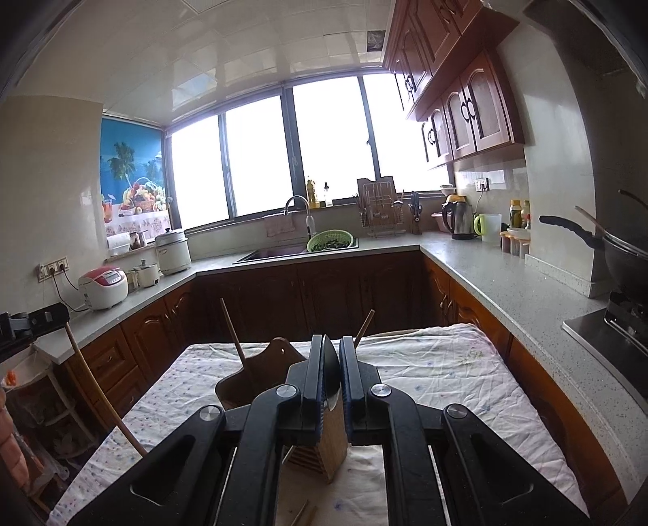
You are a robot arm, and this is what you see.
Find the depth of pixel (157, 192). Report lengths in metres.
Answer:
The depth is 1.881 m.
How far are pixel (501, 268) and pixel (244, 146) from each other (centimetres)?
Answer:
Somewhere around 218.7 cm.
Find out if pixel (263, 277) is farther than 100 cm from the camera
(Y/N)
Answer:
Y.
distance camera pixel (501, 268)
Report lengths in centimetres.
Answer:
About 74.2 cm.
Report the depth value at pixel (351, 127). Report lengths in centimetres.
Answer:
About 182.7 cm from the camera.
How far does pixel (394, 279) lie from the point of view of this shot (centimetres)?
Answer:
Roughly 136.6 cm.
